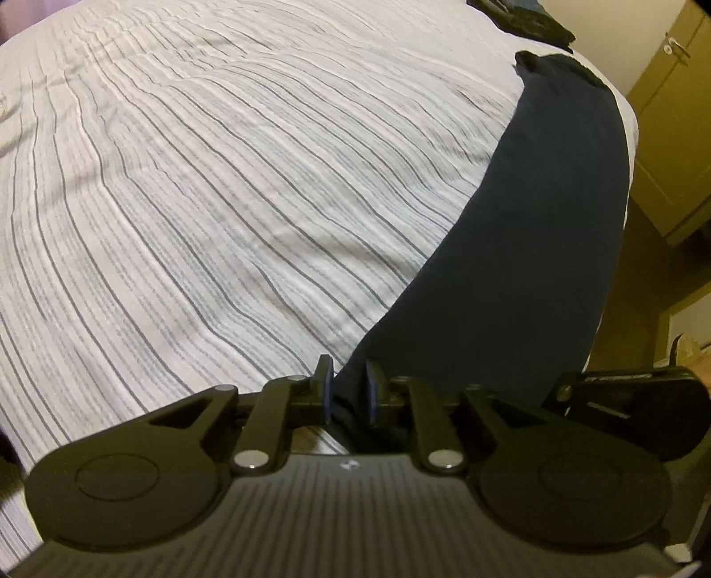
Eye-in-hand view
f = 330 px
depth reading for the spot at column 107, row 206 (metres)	0.164
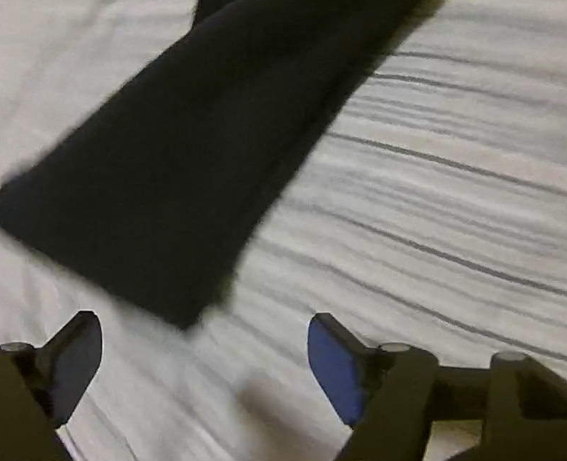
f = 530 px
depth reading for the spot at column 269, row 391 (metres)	0.171
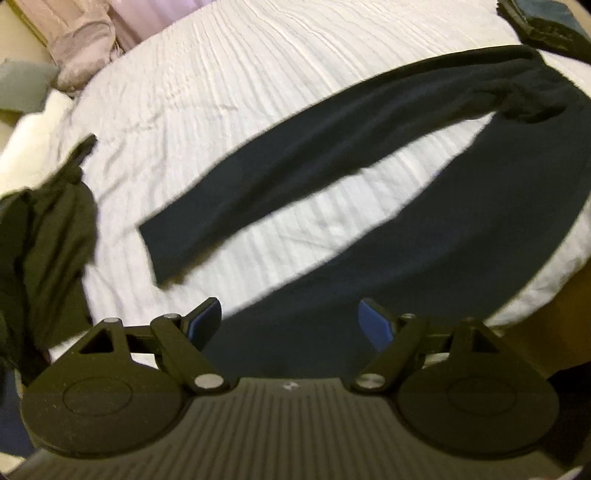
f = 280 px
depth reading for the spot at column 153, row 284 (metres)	0.361
